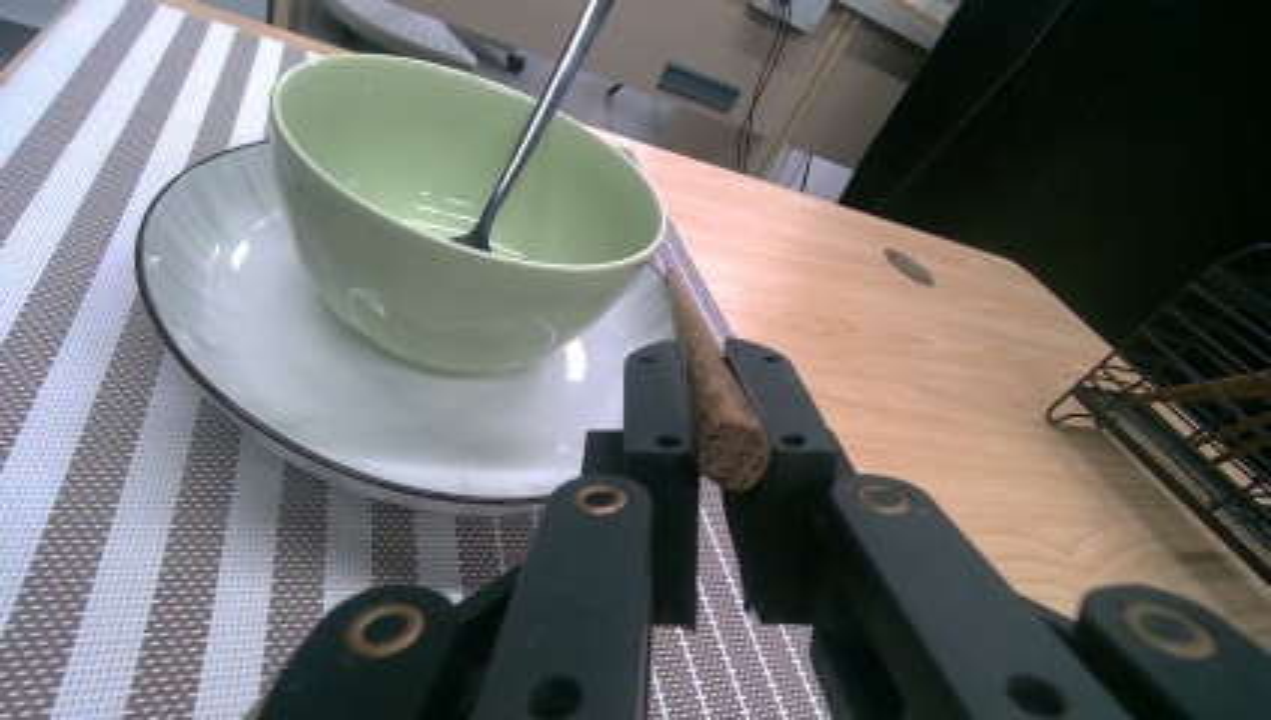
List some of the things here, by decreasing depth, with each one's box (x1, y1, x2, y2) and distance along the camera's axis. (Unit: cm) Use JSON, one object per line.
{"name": "metal spoon", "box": [456, 0, 615, 252], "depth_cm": 24.9}
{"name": "green bowl", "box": [270, 54, 665, 372], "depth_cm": 22.9}
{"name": "white plate", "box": [135, 144, 674, 513], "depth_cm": 19.9}
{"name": "striped placemat", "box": [0, 0, 824, 717], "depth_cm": 14.8}

